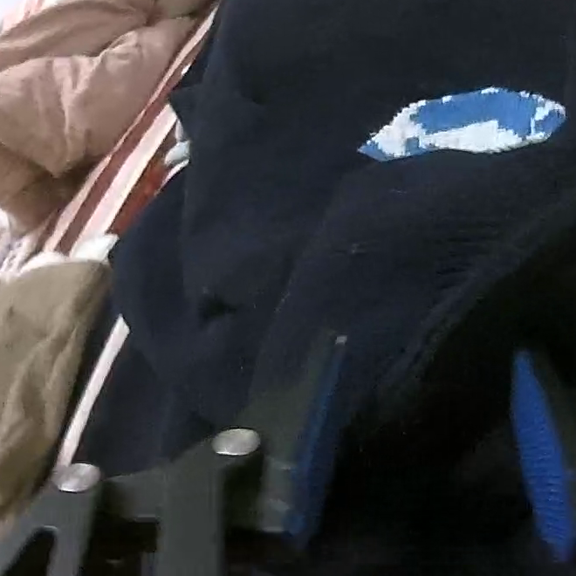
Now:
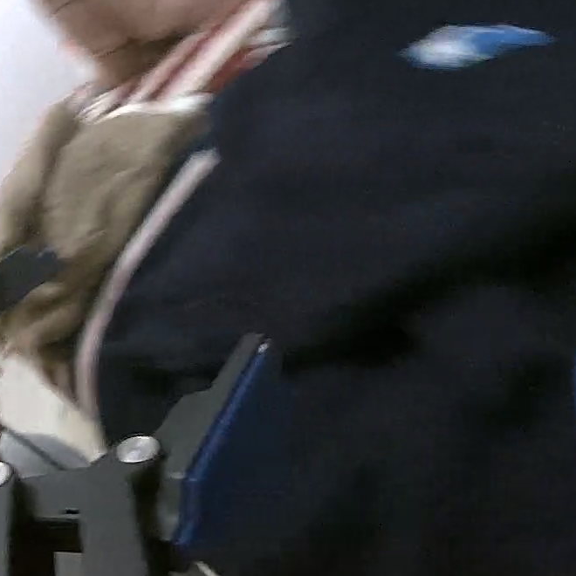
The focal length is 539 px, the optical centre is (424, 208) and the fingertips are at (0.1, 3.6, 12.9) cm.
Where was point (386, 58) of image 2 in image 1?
[328, 157]
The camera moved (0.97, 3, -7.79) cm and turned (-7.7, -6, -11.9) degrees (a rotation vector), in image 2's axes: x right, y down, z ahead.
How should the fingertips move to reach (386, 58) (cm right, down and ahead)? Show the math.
In image 1: (328, 157)
Lens distortion: too large to triangulate
Depth by eye ~ 34.1 cm
Right of the camera ~ -2.5 cm
Down from the camera ~ -9.8 cm
From the fingertips = (right, down, depth) - fingertips = (-2.5, -9.8, 34.1) - (0.1, 3.6, 12.9) = (-2.6, -13.4, 21.2) cm
Between the fingers? no
